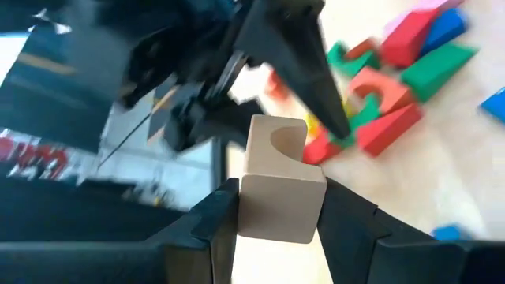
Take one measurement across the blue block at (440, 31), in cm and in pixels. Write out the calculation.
Actual size: about 2.4 cm
Edges: (434, 21), (446, 42)
Size in pixels = sqrt((446 - 434)^2 + (42 - 21)^2) = 24 px
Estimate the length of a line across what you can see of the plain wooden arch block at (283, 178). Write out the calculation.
Actual size: about 2.8 cm
Edges: (243, 174), (326, 184)
Size in pixels = sqrt((326 - 243)^2 + (184 - 174)^2) = 84 px
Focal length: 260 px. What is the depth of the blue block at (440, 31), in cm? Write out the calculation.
Distance = focal length * actual size / size in pixels = 260 * 2.4 / 24 = 26.0 cm
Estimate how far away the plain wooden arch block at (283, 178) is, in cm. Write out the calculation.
Distance = focal length * actual size / size in pixels = 260 * 2.8 / 84 = 8.7 cm
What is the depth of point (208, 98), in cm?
18.2
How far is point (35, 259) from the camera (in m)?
0.036
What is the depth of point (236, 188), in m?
0.090
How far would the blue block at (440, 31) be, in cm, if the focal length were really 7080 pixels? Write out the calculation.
Distance = focal length * actual size / size in pixels = 7080 * 2.4 / 24 = 708.0 cm
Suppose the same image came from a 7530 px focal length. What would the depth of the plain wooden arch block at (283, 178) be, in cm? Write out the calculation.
Distance = focal length * actual size / size in pixels = 7530 * 2.8 / 84 = 251.0 cm
